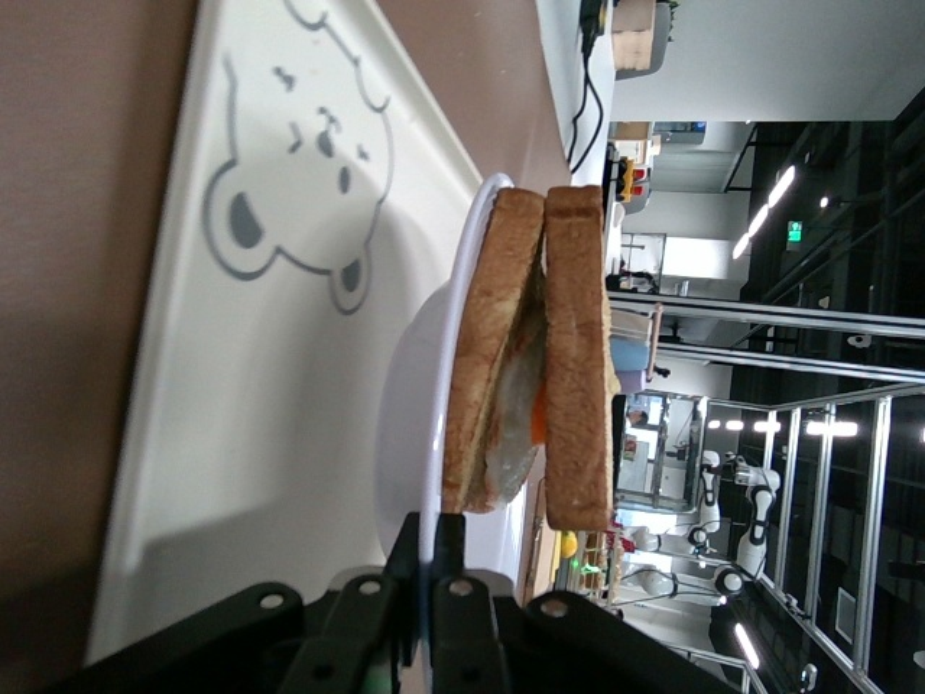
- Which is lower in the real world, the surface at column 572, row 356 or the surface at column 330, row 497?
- It's the surface at column 330, row 497.
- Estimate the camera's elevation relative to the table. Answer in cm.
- It's 11.8 cm up.
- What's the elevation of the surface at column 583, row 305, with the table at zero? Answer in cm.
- It's 10.2 cm up.
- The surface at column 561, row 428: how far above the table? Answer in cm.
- It's 10.2 cm up.
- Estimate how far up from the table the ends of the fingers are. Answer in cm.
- I'd estimate 6.9 cm.
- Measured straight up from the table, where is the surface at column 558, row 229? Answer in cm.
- It's 9.0 cm up.
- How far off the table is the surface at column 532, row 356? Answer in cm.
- Its height is 8.6 cm.
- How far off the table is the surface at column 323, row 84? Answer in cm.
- Its height is 0.0 cm.
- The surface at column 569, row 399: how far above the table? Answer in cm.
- It's 10.2 cm up.
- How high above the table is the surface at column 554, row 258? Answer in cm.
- Its height is 9.0 cm.
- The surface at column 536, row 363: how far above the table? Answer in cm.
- It's 8.7 cm up.
